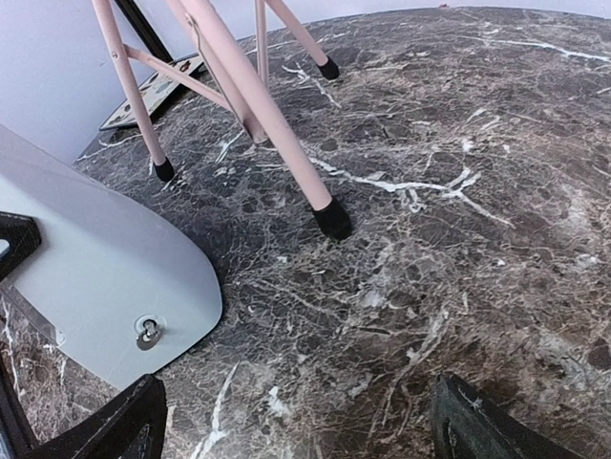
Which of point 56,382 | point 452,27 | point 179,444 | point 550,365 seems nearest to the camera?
point 550,365

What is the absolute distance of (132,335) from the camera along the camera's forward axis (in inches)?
6.96

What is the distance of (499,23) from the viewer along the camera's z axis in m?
0.305

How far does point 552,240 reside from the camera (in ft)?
0.497

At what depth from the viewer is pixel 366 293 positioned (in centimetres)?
18.3

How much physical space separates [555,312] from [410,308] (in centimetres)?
8.2

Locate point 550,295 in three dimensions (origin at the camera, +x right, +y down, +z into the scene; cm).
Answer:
(13.5, 3.5, 13.6)

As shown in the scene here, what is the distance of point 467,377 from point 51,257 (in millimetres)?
221

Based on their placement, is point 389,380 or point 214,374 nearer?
point 389,380

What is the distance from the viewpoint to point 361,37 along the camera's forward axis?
38.9cm

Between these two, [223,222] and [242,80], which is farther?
[223,222]

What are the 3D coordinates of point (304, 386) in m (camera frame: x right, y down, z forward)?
(0.004, 0.084, 0.164)

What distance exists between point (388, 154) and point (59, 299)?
9.60 inches

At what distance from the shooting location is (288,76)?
0.389 metres

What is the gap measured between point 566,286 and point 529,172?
0.085 m

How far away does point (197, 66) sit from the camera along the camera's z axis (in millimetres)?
524

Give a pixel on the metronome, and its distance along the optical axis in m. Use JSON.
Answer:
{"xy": [86, 277], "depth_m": 0.152}

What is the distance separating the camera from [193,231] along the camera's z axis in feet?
0.901
